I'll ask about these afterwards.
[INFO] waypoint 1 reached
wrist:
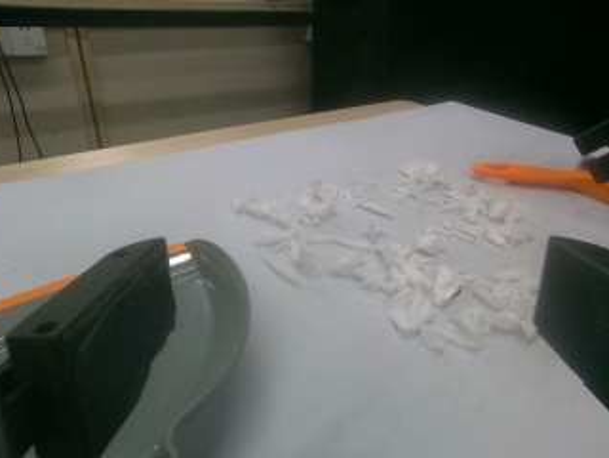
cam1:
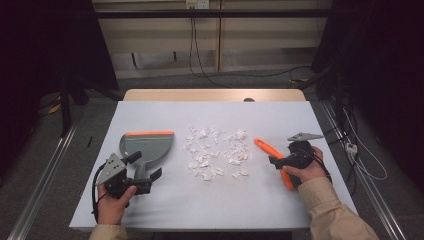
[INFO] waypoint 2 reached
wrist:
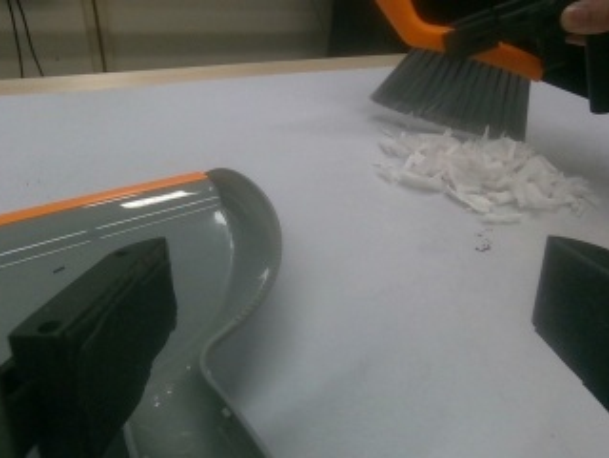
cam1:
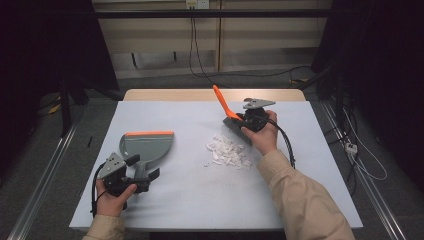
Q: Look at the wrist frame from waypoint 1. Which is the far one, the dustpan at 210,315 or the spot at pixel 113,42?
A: spot at pixel 113,42
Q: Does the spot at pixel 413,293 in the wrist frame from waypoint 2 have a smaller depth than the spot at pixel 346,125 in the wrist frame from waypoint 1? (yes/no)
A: yes
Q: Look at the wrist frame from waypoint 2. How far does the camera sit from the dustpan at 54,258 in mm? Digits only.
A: 197
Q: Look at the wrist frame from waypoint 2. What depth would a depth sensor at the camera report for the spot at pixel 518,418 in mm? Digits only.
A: 165
